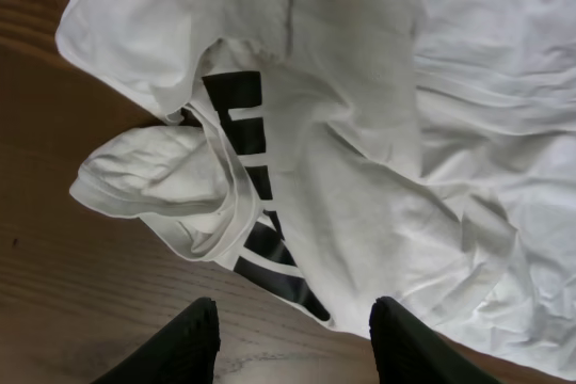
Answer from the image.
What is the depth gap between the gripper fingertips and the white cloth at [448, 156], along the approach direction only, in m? That'd be 0.192 m.
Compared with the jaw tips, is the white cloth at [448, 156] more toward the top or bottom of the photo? The white cloth at [448, 156] is nearer the top of the photo than the jaw tips.
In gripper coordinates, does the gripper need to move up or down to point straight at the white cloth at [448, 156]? Go down.
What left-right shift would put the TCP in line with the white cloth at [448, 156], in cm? Close to 12.3 cm right.
